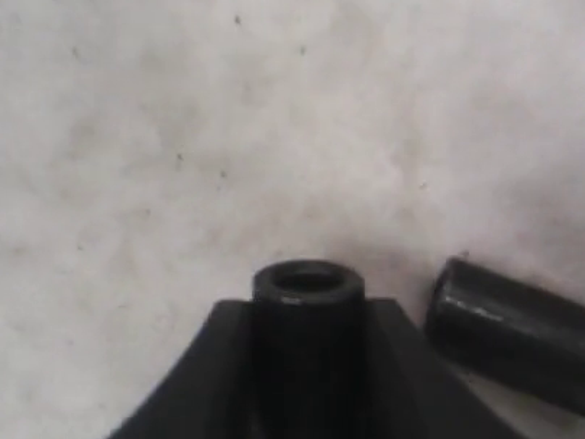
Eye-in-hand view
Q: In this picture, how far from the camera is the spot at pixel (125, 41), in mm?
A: 141 millimetres
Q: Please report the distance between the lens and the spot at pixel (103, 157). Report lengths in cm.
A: 14.8 centimetres
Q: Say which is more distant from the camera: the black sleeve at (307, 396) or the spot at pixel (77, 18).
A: the spot at pixel (77, 18)
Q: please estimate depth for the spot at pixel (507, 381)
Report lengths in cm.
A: 12.5 centimetres
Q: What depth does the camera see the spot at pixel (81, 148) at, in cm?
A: 14.8 centimetres
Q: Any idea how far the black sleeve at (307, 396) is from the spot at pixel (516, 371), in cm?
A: 3.9 centimetres
